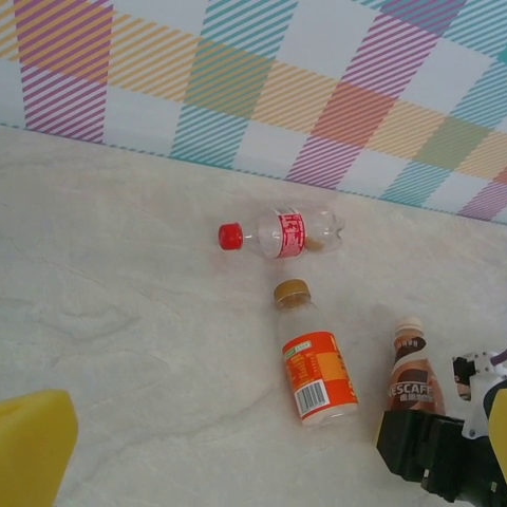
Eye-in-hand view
Query: How far is the orange-labelled plastic bottle at pixel x=314, y=370 from where the fingertips are? Roughly is fine. Reply in plain English.
Result: It's 32 cm.
Query: Give the along-axis distance from the fingertip plane to the brown-labelled plastic coffee bottle at pixel x=415, y=376. Roughly is fine. Reply in plain English.
Result: Still 27 cm.
Query: For alignment with the brown-labelled plastic coffee bottle at pixel x=415, y=376, is a left correction of the hand required? Answer yes or no.
Result: no
